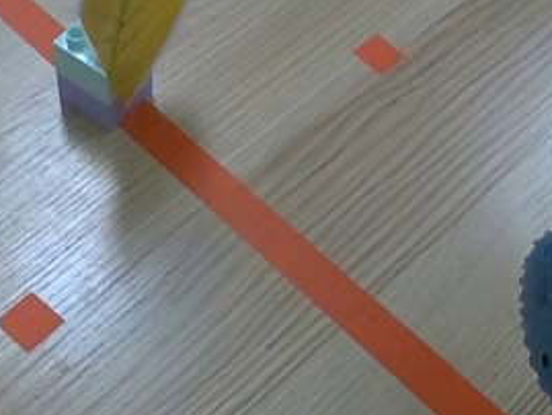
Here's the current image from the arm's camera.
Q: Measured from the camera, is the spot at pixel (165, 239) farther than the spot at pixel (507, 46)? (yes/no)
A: no
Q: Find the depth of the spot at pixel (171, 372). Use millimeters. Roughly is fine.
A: approximately 311 mm
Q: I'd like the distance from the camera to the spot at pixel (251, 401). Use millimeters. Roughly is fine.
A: approximately 311 mm
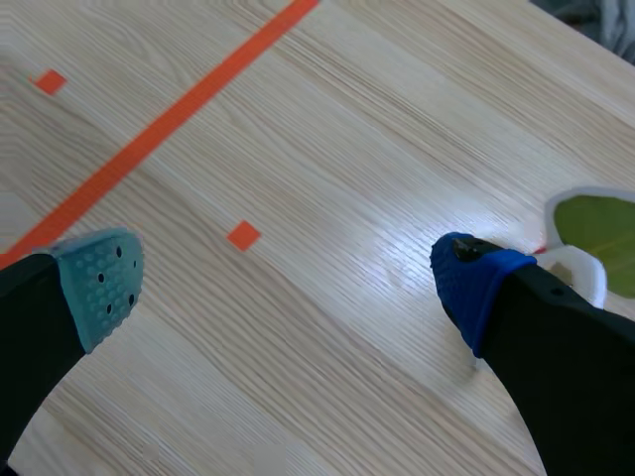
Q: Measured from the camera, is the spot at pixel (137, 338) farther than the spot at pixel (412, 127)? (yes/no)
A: no
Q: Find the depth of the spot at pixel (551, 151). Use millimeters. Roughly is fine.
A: approximately 360 mm
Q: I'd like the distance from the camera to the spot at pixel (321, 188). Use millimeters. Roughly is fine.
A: approximately 325 mm
